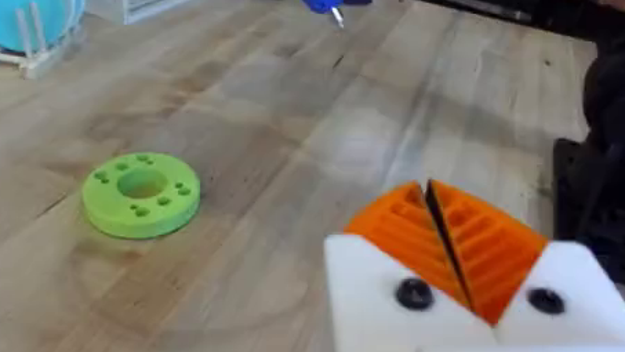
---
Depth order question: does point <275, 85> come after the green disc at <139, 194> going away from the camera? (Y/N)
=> Y
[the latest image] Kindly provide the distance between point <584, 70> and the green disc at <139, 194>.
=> 661 millimeters
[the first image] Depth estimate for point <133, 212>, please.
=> 371 millimeters
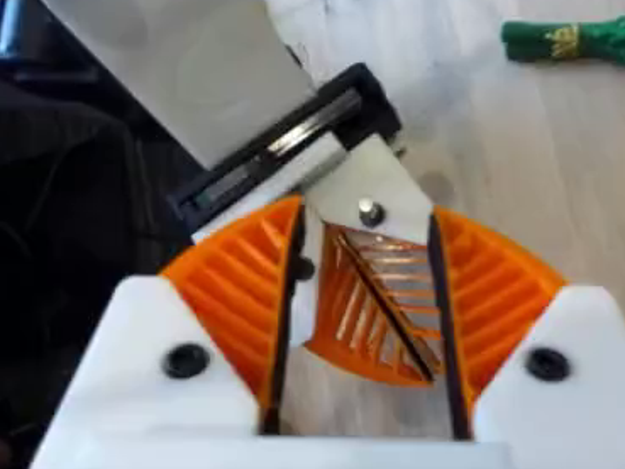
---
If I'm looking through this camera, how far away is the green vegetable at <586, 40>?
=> 383 millimeters
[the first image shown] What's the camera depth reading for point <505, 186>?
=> 487 millimeters
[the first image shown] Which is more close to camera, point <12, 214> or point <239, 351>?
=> point <239, 351>
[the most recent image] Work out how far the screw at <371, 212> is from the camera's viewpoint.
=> 247 millimeters
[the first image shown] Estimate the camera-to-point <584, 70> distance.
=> 744 millimeters
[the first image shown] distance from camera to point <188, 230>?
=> 389 millimeters
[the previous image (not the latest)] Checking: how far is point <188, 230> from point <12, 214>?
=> 134 millimeters
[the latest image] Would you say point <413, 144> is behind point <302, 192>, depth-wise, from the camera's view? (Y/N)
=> Y
